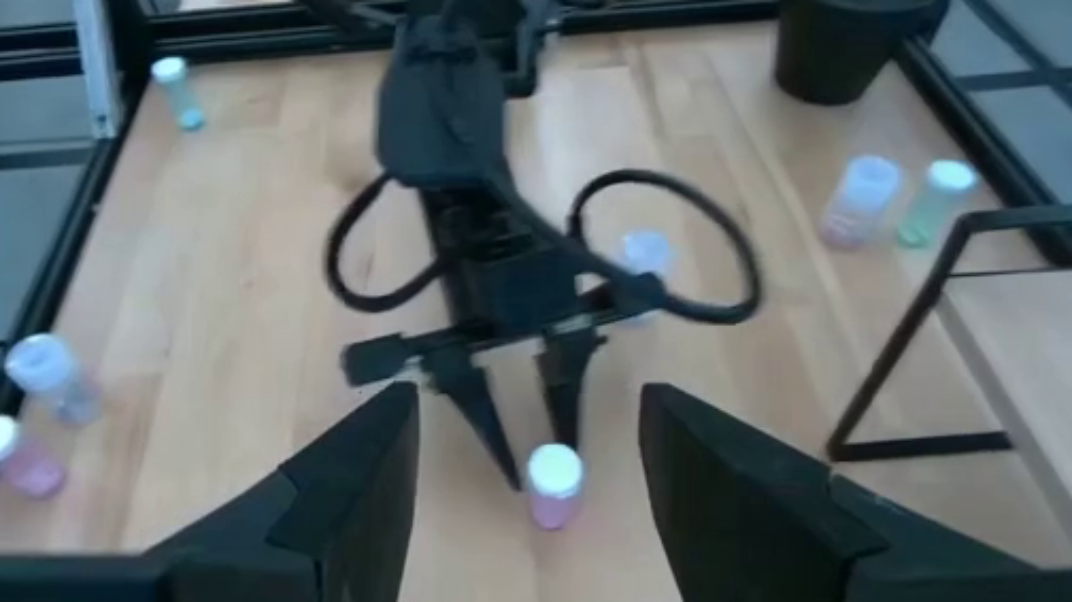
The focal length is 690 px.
max dimension of the white bottle at pixel x=873, y=179: 2.7 inches.
the white bottle at pixel x=873, y=179 - width: 1.4 inches.
camera depth of the white bottle at pixel x=873, y=179: 18.0 inches.
